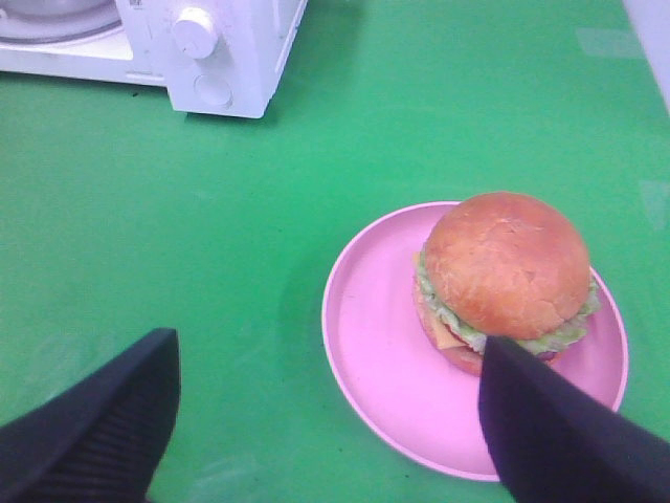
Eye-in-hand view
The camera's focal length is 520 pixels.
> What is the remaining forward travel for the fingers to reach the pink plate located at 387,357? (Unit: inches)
About 7.6 inches, forward only.
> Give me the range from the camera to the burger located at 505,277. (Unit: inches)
11.3 inches.
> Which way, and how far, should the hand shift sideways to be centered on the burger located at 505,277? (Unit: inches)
Around 3.7 inches right.
